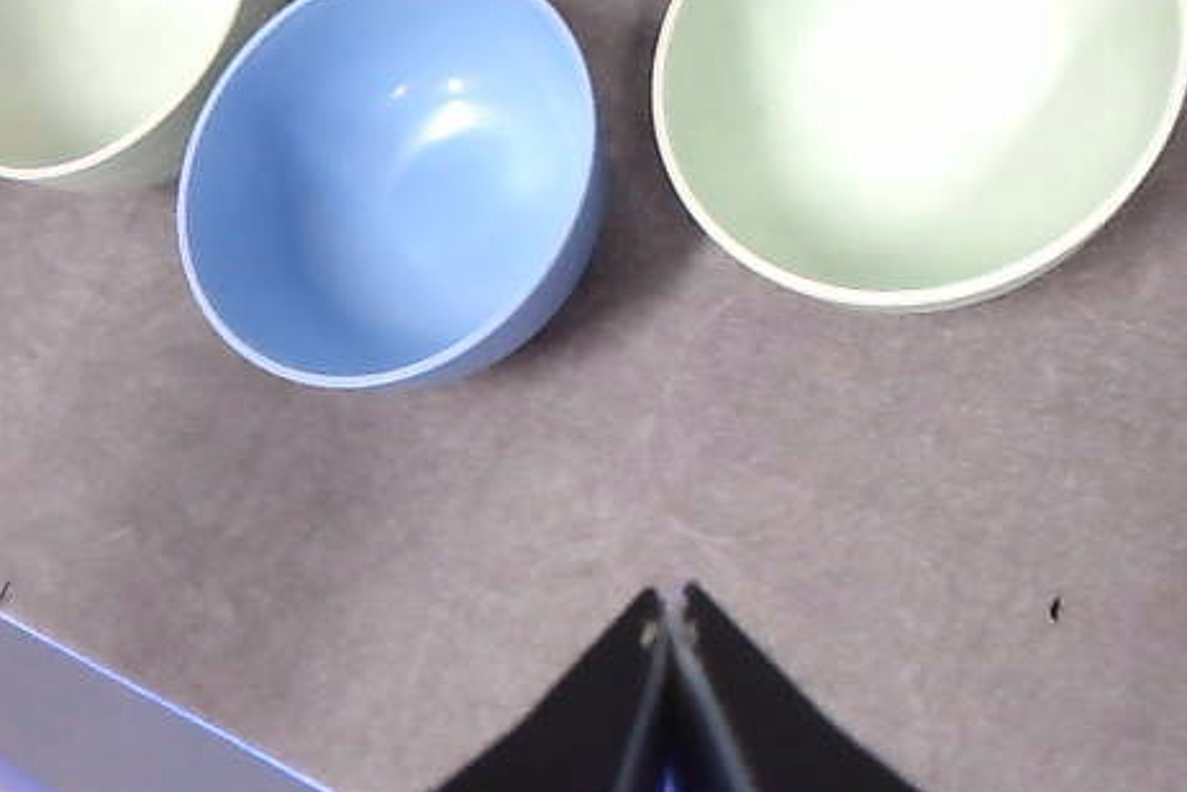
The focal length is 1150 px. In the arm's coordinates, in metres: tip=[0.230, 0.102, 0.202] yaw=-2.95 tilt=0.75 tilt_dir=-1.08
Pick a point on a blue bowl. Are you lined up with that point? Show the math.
Blue bowl: at (388, 216)
Where the gripper would land if lowered vertically: (860, 721)
Gap right in the image ≈ -0.152 m
Gap up in the image ≈ 0.167 m
Image right, in the arm's axes = (cos(yaw), sin(yaw)) = (cos(-2.95), sin(-2.95)) = (-0.982, -0.190)
Image up, in the arm's axes = (-sin(yaw), cos(yaw)) = (0.190, -0.982)
Move = gap right × image right + gap up × image up = -0.152 × (-0.982, -0.190) + 0.167 × (0.190, -0.982) = (0.181, -0.135) m
Goal = tip + move = (0.230, 0.102) + (0.181, -0.135) = (0.411, -0.033) m
Distance to move = √(0.181² + (-0.135)²) = 0.226 m
Lined up (within 0.02 m)? 0.226 ≥ 0.02, so no
